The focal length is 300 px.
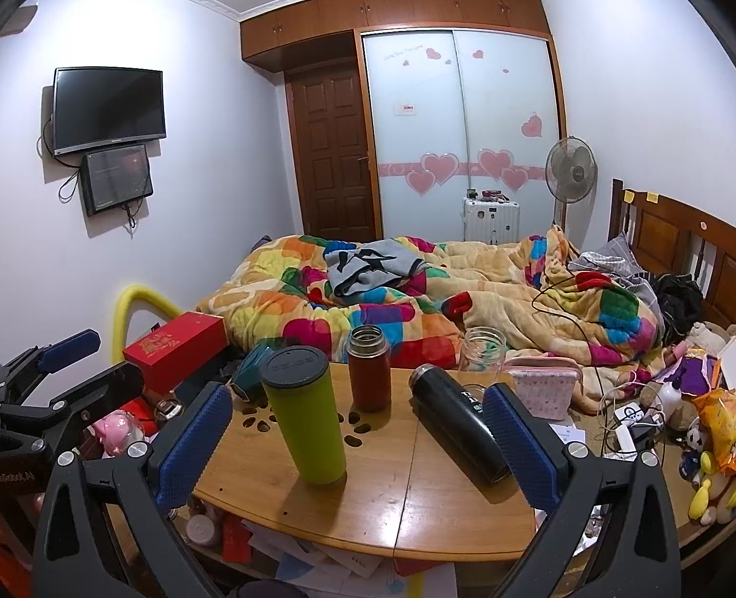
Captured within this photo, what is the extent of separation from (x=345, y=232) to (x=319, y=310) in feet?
7.93

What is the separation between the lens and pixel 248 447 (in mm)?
374

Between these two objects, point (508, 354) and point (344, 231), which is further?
point (344, 231)

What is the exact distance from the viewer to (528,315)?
718 millimetres

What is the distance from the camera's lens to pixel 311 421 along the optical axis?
25.7 cm

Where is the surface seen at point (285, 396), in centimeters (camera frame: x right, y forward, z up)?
(-7.0, 24.0, -8.3)

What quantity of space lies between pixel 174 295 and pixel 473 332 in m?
1.67

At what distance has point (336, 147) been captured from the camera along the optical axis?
2717 mm

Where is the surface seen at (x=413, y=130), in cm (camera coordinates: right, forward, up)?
(36.2, 200.5, 127.9)

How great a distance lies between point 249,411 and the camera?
0.45 m

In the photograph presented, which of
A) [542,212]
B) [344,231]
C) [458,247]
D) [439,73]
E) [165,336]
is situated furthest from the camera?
[344,231]

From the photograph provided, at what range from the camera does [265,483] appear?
31.8 cm

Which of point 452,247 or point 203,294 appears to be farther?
point 203,294

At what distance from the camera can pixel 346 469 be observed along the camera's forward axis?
32.0 cm

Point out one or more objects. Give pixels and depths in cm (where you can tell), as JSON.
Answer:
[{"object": "dark lid", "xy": [295, 367], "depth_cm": 25.9}, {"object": "upright brown bottle", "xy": [368, 369], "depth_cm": 40.1}, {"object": "clear jar", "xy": [479, 351]}, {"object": "pink pouch", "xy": [540, 386], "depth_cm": 54.7}, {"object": "round wooden table", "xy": [409, 509], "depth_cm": 28.1}]

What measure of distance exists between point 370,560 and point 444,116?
243.5 centimetres

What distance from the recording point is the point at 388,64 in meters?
1.78

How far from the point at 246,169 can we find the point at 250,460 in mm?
2390
